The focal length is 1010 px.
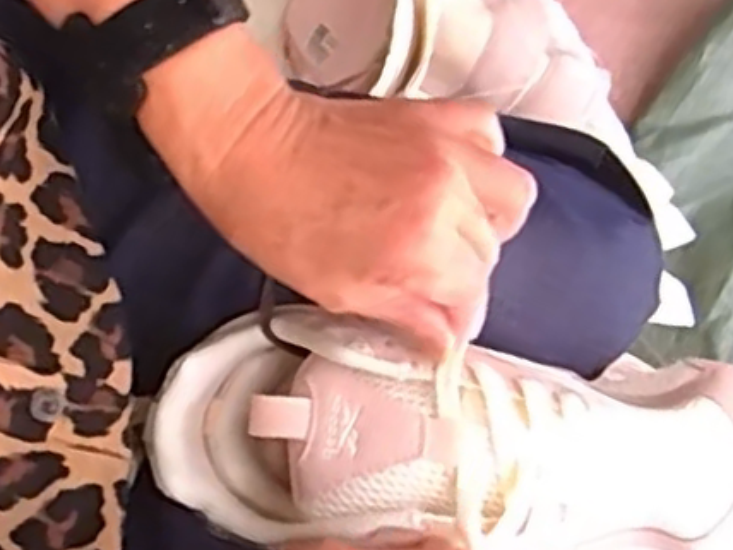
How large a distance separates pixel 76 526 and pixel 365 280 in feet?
0.465

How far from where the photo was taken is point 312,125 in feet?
1.112

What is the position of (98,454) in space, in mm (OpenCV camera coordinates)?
(-98, 65, 376)

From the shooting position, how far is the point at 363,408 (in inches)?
15.49

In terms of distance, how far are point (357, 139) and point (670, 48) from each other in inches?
31.17

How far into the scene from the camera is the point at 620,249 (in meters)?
0.430

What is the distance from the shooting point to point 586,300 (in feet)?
1.379

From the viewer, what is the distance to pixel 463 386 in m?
0.385

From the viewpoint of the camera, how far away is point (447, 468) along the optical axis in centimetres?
38.4

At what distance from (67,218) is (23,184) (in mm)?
21

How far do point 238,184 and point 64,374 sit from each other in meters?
0.101

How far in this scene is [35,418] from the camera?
1.180 ft

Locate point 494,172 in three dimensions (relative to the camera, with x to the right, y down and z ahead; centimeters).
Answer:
(4.5, -3.6, 35.6)

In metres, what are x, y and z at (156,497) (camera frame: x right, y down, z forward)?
(-0.084, 0.088, 0.413)

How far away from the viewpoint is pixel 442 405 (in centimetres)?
38.7

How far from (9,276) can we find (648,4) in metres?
0.843

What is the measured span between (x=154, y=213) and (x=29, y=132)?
0.215 ft

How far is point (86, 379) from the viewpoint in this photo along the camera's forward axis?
1.221 ft
